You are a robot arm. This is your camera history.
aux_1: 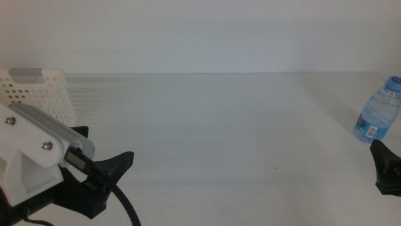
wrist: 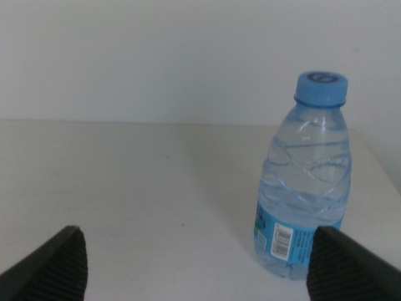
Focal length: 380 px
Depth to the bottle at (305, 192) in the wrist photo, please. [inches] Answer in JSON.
{"result_in": 10}

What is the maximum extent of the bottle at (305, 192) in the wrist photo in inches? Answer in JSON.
{"result_in": 6}

